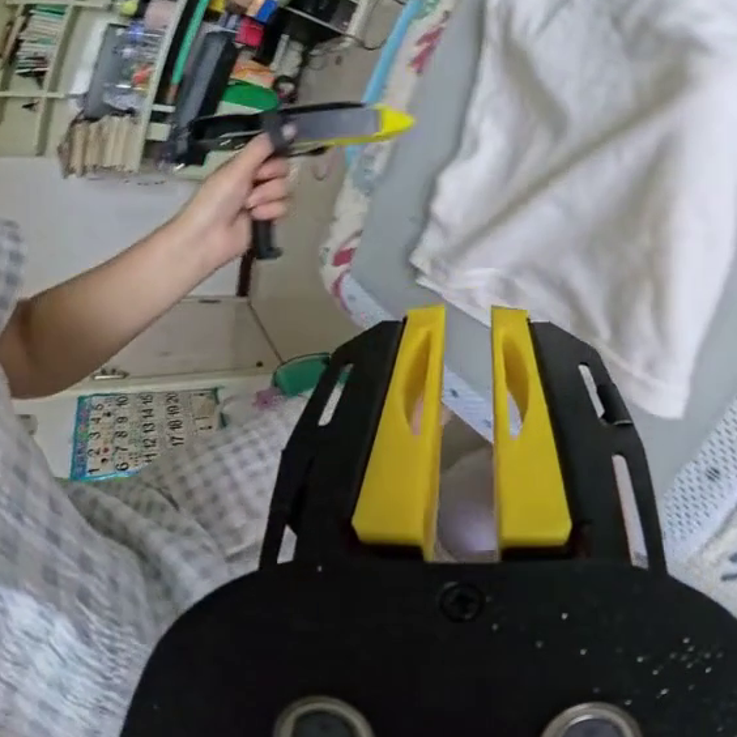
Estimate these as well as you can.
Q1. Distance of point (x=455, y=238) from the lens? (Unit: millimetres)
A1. 362 millimetres

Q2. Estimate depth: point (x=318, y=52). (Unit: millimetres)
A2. 1753 millimetres

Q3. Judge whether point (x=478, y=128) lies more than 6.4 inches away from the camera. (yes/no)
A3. Yes

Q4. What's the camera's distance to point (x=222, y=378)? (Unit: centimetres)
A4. 205.7 centimetres

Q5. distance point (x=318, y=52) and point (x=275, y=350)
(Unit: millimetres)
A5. 1848 millimetres

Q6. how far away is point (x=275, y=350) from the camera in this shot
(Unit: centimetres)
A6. 236.0 centimetres

